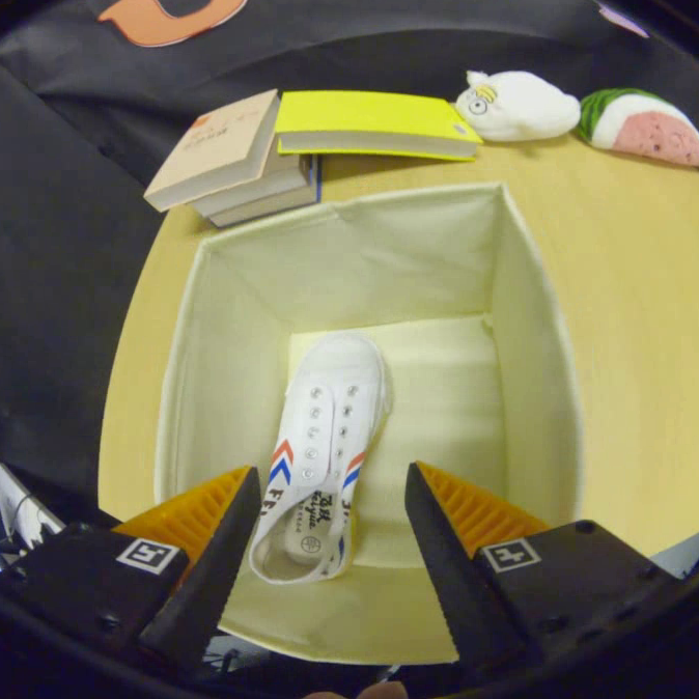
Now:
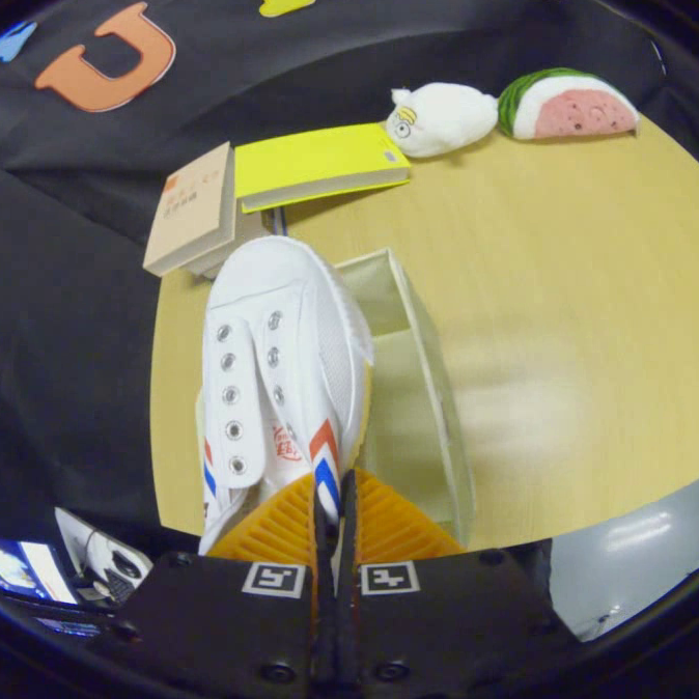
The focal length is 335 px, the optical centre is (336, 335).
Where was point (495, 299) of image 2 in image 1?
[561, 302]
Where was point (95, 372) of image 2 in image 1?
[67, 321]
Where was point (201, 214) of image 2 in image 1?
[227, 148]
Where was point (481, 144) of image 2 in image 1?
[555, 142]
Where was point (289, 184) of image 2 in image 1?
[343, 129]
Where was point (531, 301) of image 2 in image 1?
[598, 312]
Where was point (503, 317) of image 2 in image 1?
[568, 325]
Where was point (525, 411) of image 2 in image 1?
hidden
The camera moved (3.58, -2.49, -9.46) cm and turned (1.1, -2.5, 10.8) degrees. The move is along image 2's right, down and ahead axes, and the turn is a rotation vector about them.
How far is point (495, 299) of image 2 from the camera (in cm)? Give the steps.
Match in image 1: (561, 302)
Lens distortion: too large to triangulate
Depth ~ 36.0 cm
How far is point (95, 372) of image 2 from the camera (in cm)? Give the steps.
Match in image 1: (67, 321)
Lens distortion: too large to triangulate
Depth ~ 74.3 cm
